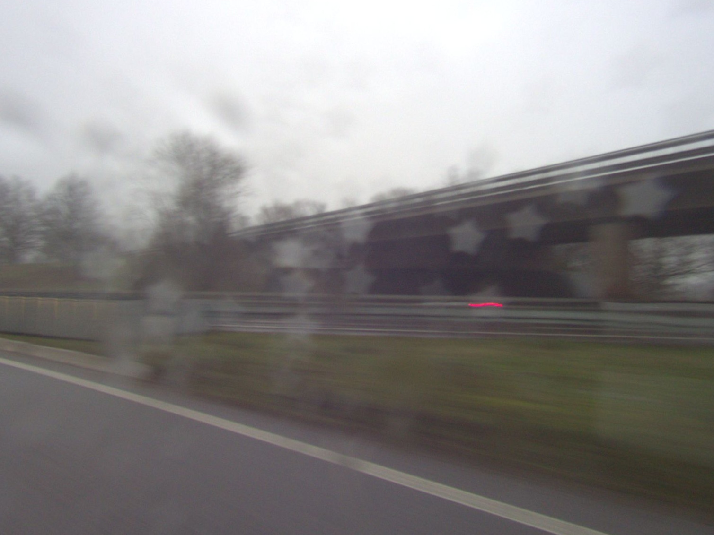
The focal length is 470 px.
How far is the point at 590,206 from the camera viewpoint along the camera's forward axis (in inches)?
975

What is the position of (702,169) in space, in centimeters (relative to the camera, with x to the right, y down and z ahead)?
(1444, -399, 2078)

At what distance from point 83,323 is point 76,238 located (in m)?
52.8

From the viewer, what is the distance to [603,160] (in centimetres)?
2372

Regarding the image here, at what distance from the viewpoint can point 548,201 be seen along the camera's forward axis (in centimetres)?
2675

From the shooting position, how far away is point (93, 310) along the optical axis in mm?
9105

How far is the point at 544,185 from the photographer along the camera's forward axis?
24.9 metres

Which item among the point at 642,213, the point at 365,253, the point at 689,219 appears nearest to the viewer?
the point at 642,213

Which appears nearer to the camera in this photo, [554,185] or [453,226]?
[554,185]

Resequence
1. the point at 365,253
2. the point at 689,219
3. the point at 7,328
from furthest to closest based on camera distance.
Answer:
1. the point at 365,253
2. the point at 689,219
3. the point at 7,328

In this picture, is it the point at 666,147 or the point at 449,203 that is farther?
the point at 449,203

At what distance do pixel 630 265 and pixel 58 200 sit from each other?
5536 centimetres

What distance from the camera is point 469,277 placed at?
43945mm

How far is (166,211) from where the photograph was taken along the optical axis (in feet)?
139

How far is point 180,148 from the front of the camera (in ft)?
9.37

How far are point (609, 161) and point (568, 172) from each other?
1.91 metres

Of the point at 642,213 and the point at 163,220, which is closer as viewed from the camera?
the point at 642,213

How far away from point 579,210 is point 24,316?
24.6m

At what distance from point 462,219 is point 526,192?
5443 mm

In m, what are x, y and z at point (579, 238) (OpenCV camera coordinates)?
(22.74, -2.84, 50.08)

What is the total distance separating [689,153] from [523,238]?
27.3m

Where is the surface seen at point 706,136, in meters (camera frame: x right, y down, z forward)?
(14.28, -5.23, 20.37)

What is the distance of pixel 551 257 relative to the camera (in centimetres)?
4706
